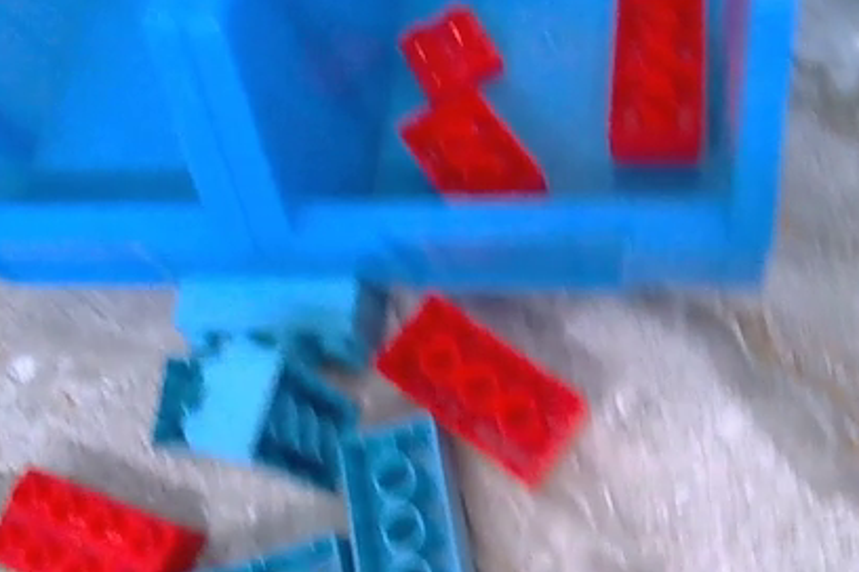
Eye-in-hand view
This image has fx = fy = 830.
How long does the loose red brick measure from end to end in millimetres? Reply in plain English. About 67 mm.
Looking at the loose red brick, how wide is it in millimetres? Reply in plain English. roughly 33 mm
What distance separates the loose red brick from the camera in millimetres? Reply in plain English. 260 mm, roughly.
